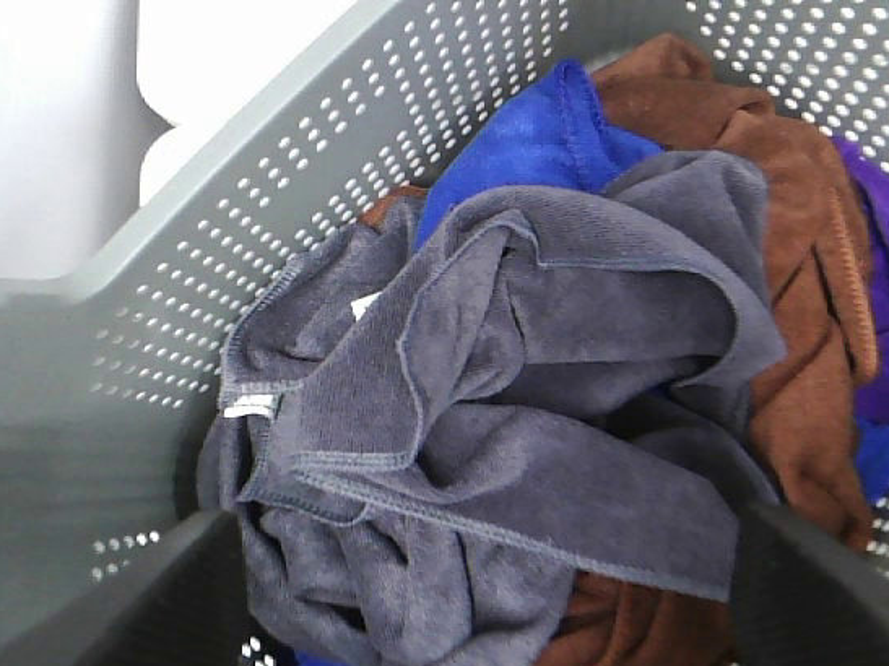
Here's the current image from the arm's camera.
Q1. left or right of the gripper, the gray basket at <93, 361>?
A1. left

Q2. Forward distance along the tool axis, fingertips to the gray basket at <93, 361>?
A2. Something like 0.169 m.

